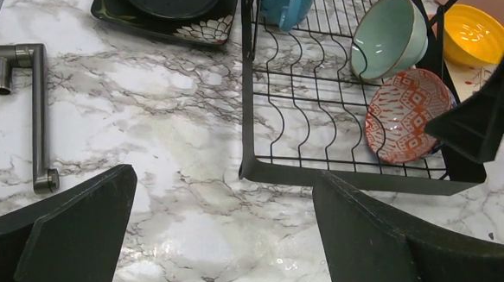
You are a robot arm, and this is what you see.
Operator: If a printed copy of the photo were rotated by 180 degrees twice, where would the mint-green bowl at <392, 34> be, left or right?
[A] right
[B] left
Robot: [A]
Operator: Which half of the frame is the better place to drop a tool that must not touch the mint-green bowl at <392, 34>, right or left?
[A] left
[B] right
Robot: [A]
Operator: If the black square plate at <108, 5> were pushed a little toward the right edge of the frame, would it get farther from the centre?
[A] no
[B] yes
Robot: [A]
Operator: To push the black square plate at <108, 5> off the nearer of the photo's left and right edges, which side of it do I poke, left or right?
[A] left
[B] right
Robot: [B]
